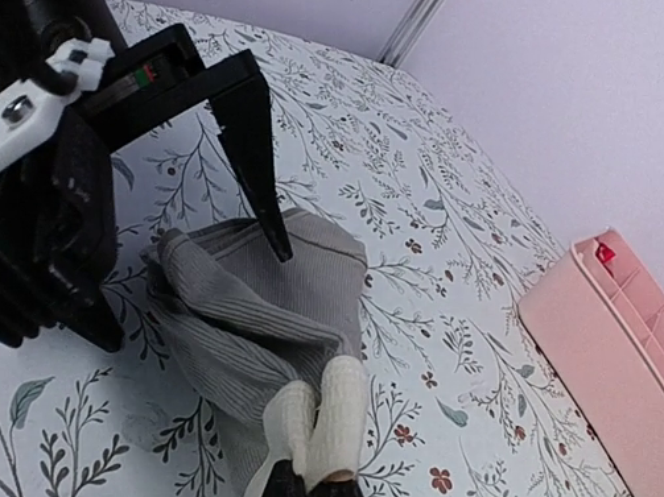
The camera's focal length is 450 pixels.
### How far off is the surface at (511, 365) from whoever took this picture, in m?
0.334 m

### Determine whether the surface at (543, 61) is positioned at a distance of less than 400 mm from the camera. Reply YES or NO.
NO

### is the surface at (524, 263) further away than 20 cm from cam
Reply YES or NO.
YES

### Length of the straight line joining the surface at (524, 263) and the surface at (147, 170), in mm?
399 mm

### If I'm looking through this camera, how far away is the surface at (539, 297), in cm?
36.7 cm

